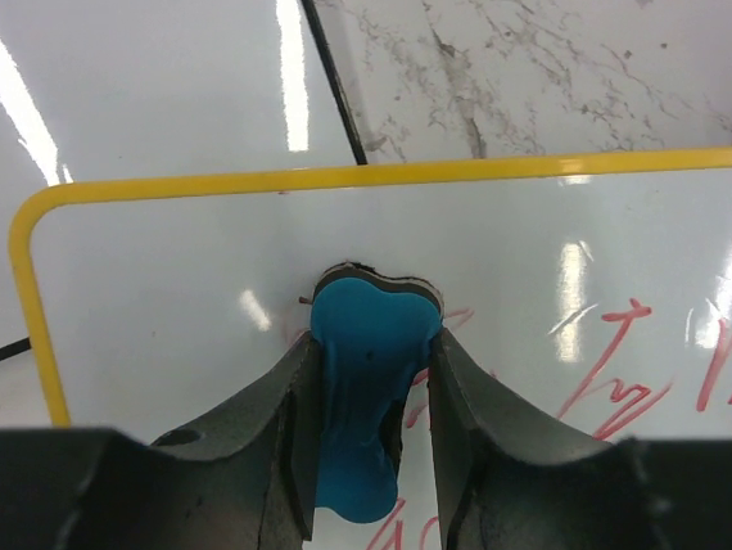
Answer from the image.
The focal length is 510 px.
**Now determine: pixel (370, 126) or pixel (139, 77), which is farther from the camera?**
Pixel (370, 126)

**Now find how far pixel (370, 126) is from pixel (165, 4). [metres]**
0.129 meters

**Tell which is farther away: pixel (663, 319) or pixel (299, 508).**
Pixel (663, 319)

**Depth reading at pixel (165, 4) in metres?**
0.217 meters

**At what distance from the camera does pixel (89, 311) appear in metres?**
0.153 meters

**How far does the camera sit from pixel (23, 487) in metres?**
0.031 meters

**Report the point-to-point distance between pixel (299, 508) and pixel (663, 319). [metres]**
0.124 meters

